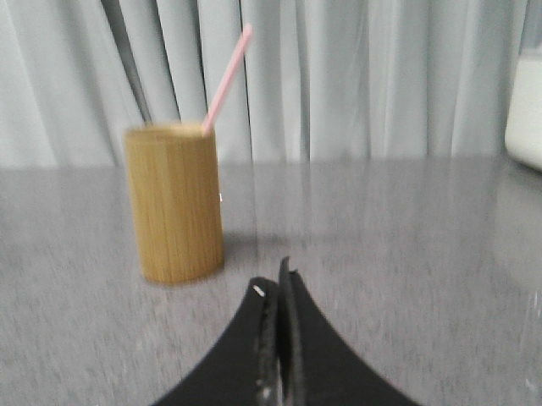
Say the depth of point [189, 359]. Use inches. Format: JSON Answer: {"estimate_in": 11.2}
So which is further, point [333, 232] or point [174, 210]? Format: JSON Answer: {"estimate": "point [333, 232]"}
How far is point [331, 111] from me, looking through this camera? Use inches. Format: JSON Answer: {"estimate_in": 29.7}
